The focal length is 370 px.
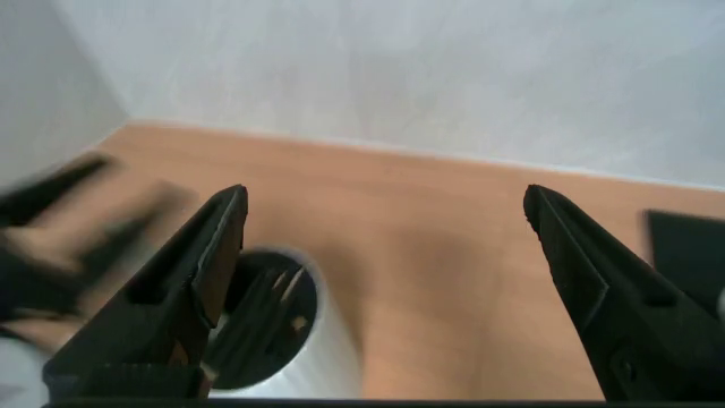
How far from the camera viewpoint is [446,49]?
0.565m

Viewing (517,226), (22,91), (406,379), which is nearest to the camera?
(406,379)

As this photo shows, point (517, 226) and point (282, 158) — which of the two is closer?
point (517, 226)

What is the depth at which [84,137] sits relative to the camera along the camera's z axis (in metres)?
0.947

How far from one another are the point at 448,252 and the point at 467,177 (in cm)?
17.0

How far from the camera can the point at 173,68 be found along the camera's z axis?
83.1 cm

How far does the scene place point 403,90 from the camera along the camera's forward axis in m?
0.642

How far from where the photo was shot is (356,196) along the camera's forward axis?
0.746 m

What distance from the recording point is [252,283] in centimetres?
36.8

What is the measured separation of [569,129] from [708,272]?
0.268 meters

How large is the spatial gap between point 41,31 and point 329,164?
71.3 centimetres

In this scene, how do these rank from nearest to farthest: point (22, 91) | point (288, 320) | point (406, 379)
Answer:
point (288, 320) < point (406, 379) < point (22, 91)

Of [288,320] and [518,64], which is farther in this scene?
[518,64]

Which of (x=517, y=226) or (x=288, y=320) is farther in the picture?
(x=517, y=226)

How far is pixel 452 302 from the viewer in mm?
540

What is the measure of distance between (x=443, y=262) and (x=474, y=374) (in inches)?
6.97

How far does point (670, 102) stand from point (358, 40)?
45.9 centimetres

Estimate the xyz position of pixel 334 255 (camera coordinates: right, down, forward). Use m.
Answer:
(-0.047, 0.088, 0.643)

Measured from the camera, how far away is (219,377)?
0.310 meters

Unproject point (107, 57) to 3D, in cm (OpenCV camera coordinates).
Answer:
(-62.7, -36.4, 90.1)

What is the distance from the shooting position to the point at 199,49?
0.762 m

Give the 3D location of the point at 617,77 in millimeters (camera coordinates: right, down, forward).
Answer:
(351, -174, 502)

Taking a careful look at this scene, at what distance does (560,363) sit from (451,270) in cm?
18.7
